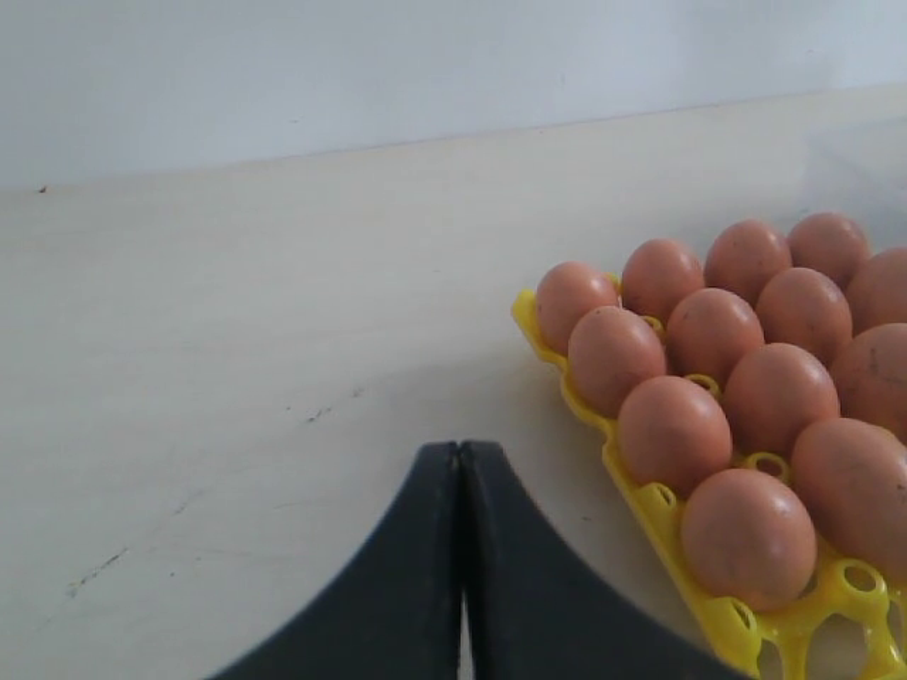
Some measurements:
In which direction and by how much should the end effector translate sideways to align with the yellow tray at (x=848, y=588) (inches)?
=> right by 4.9 in
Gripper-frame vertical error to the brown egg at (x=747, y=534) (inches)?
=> down by 2.9 in
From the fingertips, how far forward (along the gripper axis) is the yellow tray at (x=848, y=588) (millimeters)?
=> 78 mm
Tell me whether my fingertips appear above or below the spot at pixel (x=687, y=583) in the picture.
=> above
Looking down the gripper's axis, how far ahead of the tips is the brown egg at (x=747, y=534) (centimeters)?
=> 8.3 cm
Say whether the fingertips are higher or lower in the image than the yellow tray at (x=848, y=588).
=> higher
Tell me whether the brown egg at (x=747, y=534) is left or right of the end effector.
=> right
